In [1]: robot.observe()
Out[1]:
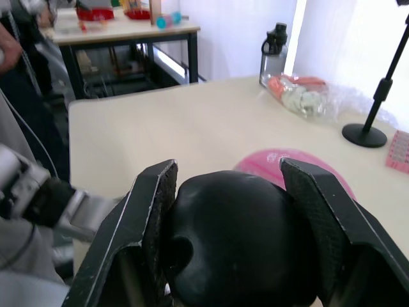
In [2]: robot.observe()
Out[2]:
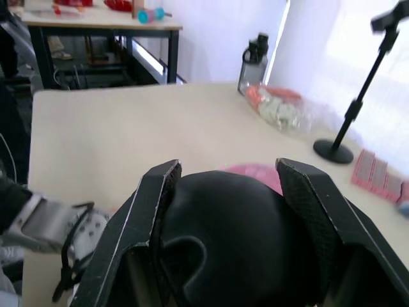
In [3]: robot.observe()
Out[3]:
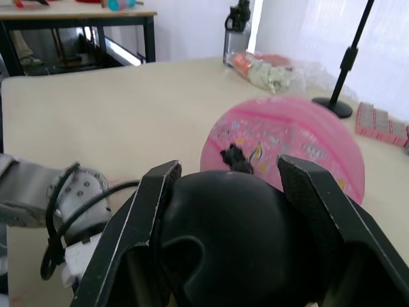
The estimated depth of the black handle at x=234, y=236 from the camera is 6cm.
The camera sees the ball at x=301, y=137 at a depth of 22cm.
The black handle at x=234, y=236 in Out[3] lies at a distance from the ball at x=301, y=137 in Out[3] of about 17cm.
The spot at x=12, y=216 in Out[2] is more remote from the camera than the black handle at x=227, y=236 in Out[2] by 22cm.
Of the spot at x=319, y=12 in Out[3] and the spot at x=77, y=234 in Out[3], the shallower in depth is the spot at x=77, y=234 in Out[3].
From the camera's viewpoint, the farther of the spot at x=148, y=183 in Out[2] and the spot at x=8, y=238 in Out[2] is the spot at x=8, y=238 in Out[2].
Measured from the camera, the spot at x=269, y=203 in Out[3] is 7cm away.
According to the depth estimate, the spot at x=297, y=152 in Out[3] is 21cm from the camera.
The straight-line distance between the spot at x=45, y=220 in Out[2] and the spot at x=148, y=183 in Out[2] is 30cm.
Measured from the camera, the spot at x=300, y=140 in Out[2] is 71cm away.
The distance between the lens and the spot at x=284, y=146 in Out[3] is 22cm.
